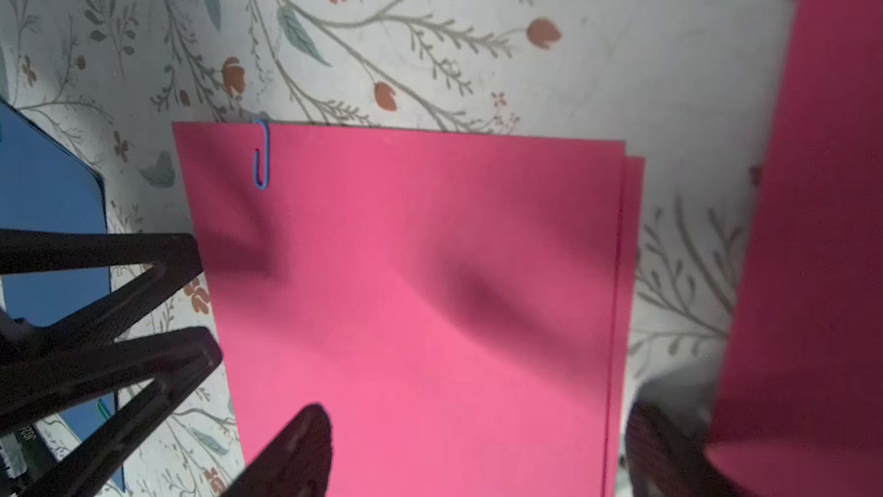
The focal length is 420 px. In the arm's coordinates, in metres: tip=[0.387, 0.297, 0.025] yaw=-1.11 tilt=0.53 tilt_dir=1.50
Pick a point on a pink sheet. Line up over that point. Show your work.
Pink sheet: pixel (420, 299)
Where the gripper would land: (511, 391)
Offset right in the image ≈ -0.027 m
Offset up in the image ≈ 0.017 m
Image right, in the arm's axes = (cos(yaw), sin(yaw)) = (cos(-1.11), sin(-1.11)) = (0.445, -0.896)
Image up, in the arm's axes = (-sin(yaw), cos(yaw)) = (0.896, 0.445)
Move = offset right · image right + offset up · image up = -0.027 · (0.445, -0.896) + 0.017 · (0.896, 0.445) = (0.003, 0.032) m
Goal = tip + move = (0.387, 0.297) + (0.003, 0.032) = (0.390, 0.329) m
Length of the move = √(0.003² + 0.032²) = 0.032 m
Lined up to begin with (within 0.02 m)? 0.032 ≥ 0.02, so no
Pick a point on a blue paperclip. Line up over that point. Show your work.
Blue paperclip: pixel (260, 183)
Where the gripper would land: (511, 391)
Offset right in the image ≈ -0.090 m
Offset up in the image ≈ 0.041 m
Image right, in the arm's axes = (cos(yaw), sin(yaw)) = (cos(-1.11), sin(-1.11)) = (0.445, -0.896)
Image up, in the arm's axes = (-sin(yaw), cos(yaw)) = (0.896, 0.445)
Move = offset right · image right + offset up · image up = -0.090 · (0.445, -0.896) + 0.041 · (0.896, 0.445) = (-0.003, 0.099) m
Goal = tip + move = (0.387, 0.297) + (-0.003, 0.099) = (0.384, 0.396) m
Length of the move = √((-0.003)² + 0.099²) = 0.099 m
Lined up to begin with (within 0.02 m)? 0.099 ≥ 0.02, so no
